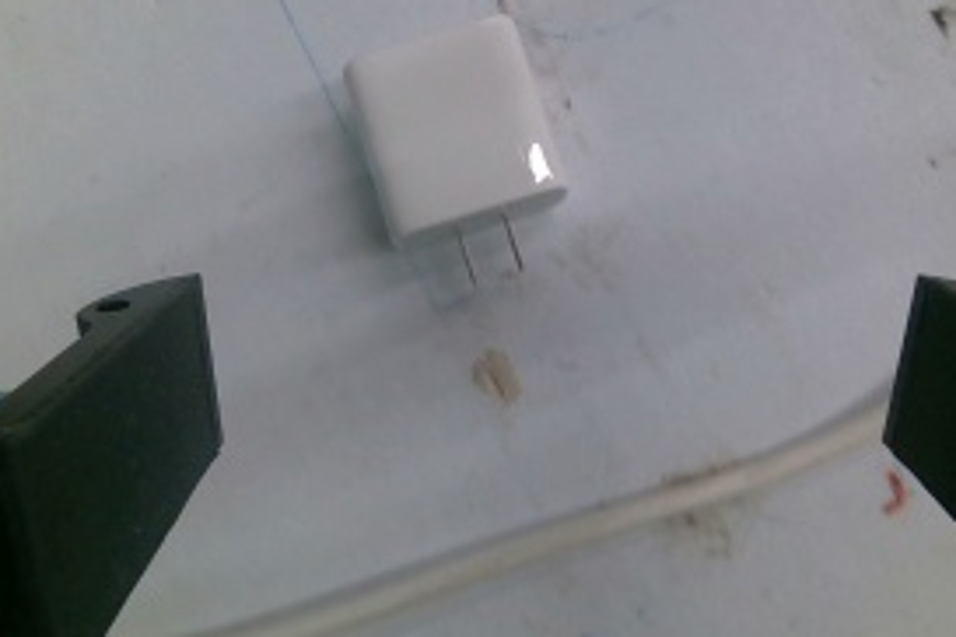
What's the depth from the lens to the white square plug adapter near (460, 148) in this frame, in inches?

~8 in

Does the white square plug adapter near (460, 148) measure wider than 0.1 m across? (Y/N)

N

